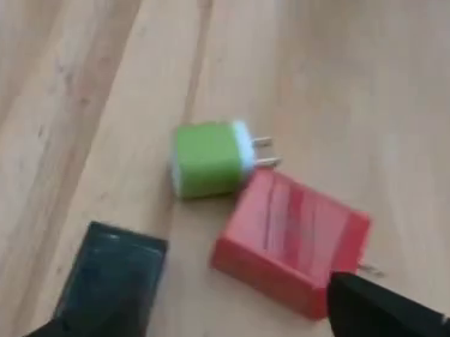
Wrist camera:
Prompt: If I drag the green charger straight away from the dark grey block @ <113, 275>, which way does it move in the image, right or left?
Response: right

Prompt: With image x growing to the right, if the target is the red block @ <292, 241> and the gripper is at the dark grey block @ <113, 275>, is the error (target x minus gripper x) positive or negative?
Response: positive

Prompt: If someone viewed this photo upside down, would the green charger look higher than the dark grey block @ <113, 275> to them?
Response: no

Prompt: Which arrow key, left or right, moves a cursor on this image from the red block @ <292, 241> toward the green charger?
Response: left

Prompt: Which of the green charger or the red block @ <292, 241> sits with a smaller gap to the image's lower border?
Response: the red block

